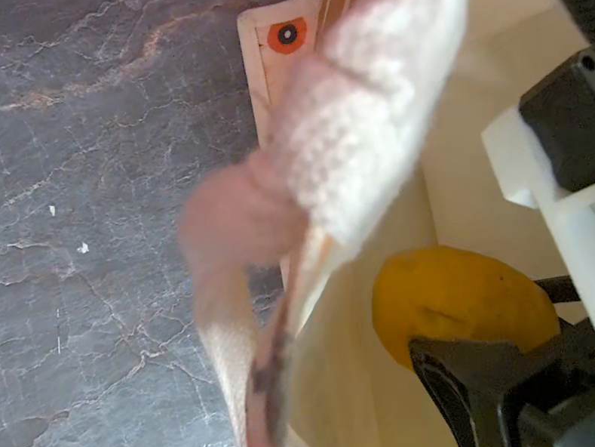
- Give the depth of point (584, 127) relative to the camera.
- Close to 13.4cm.
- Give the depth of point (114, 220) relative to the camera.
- Close to 31.3cm.
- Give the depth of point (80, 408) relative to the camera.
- Close to 31.2cm.
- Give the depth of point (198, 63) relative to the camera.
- Close to 32.0cm.
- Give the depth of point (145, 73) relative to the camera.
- Close to 31.5cm.
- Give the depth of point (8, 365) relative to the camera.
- Close to 30.5cm.
